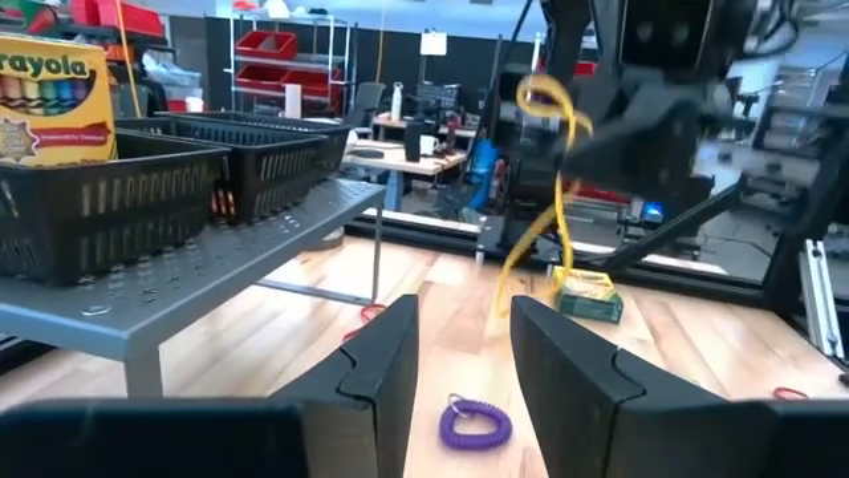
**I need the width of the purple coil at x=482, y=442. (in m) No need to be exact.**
0.05 m.

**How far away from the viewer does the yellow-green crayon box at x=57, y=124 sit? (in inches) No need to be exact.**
9 in.

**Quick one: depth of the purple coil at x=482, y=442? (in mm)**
300 mm.

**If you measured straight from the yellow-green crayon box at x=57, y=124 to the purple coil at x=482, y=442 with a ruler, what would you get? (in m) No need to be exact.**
0.31 m.

